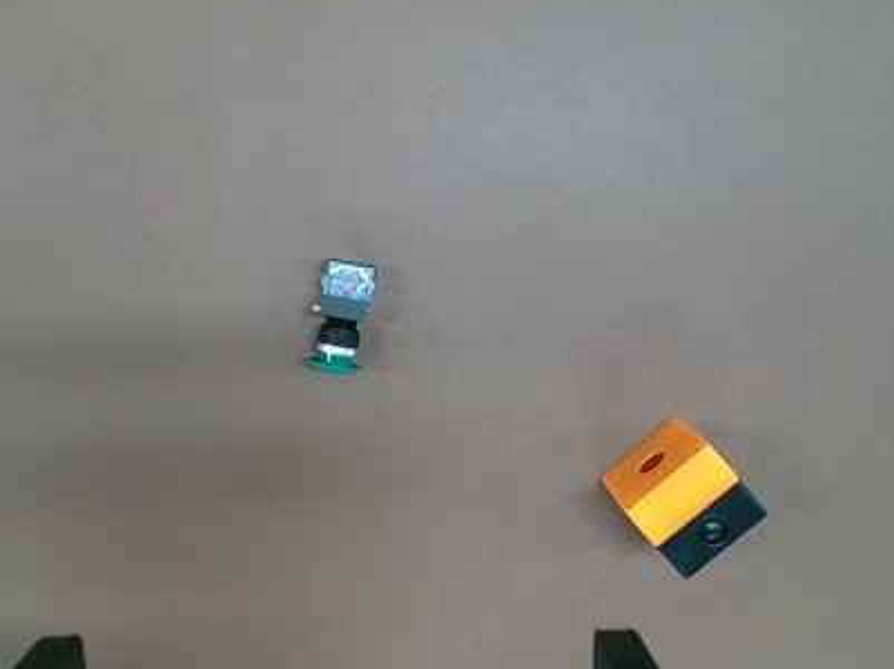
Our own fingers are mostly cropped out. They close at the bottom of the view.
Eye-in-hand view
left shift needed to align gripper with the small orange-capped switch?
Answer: no
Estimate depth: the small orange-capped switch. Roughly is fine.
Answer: approx. 566mm
